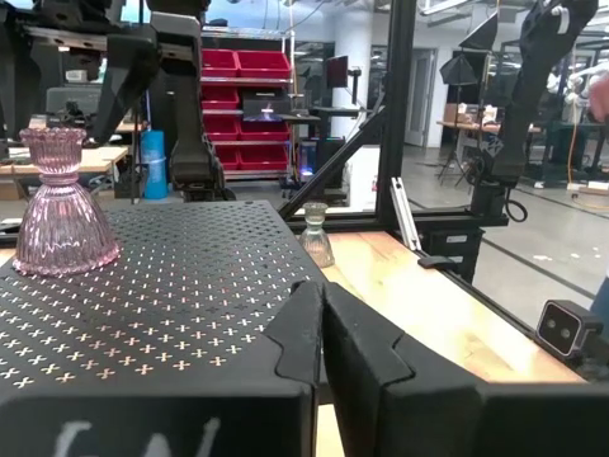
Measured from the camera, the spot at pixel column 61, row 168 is 10 inches away.
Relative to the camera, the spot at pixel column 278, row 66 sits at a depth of 172 inches.
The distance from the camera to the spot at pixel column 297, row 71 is 180 inches.
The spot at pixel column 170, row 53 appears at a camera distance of 13 inches.
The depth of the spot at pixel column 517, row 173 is 33 inches.
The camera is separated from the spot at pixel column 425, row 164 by 179 inches.
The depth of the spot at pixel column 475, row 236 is 35 inches.
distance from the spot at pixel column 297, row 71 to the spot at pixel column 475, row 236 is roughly 162 inches
